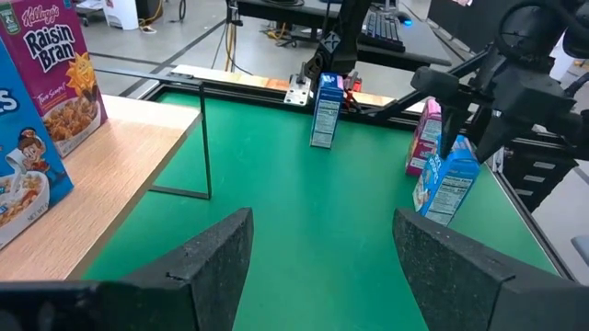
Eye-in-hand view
Looking through the camera, the spot at pixel 110,15 is about 3.34 metres away.
A string stretched from the spot at pixel 136,14 to the spot at pixel 162,152 would measure 4.03 metres.
Of the spot at pixel 288,127 and the spot at pixel 147,30, the one sitting further away is the spot at pixel 147,30.
Depth-wise, of the spot at pixel 14,44 and the spot at pixel 136,14, the nearer is the spot at pixel 14,44.
The 3D distance between the spot at pixel 110,15 and the spot at pixel 147,30 comes to 0.39 metres.
As for the spot at pixel 162,152 and the spot at pixel 250,27, the farther away is the spot at pixel 250,27.
